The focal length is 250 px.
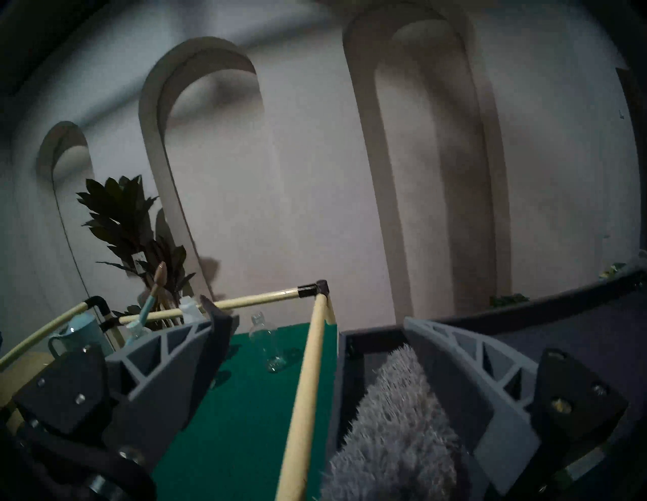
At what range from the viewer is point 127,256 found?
4.449 ft

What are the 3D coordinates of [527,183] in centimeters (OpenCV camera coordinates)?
(124.8, -40.5, 129.8)

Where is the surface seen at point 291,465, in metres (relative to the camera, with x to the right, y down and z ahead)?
(-0.029, 0.214, 0.215)

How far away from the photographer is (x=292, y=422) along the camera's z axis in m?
0.270

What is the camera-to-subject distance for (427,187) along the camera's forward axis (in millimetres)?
1546

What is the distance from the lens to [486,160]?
1467 mm

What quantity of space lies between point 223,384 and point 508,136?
5.816 feet

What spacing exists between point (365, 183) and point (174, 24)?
1556 mm

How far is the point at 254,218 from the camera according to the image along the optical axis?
1647 mm

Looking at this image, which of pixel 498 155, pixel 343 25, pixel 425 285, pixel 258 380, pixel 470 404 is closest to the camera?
pixel 470 404

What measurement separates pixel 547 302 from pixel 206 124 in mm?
1858

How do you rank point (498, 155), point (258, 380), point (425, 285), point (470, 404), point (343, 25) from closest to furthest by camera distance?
point (470, 404) < point (258, 380) < point (343, 25) < point (498, 155) < point (425, 285)

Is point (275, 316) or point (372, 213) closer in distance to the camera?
point (372, 213)

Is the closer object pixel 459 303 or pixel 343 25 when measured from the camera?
pixel 343 25

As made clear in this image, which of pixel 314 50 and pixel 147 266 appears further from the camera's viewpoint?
pixel 147 266

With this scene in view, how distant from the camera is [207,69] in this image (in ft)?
4.654

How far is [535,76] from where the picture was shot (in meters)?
1.122

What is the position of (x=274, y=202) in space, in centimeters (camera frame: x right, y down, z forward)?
(-30.0, -31.5, 160.7)

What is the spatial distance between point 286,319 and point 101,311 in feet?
4.021

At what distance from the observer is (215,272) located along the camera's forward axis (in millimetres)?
1784

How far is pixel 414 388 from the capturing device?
279 millimetres

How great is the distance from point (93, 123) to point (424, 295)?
2.622 metres

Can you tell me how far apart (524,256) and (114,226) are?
8.145 feet
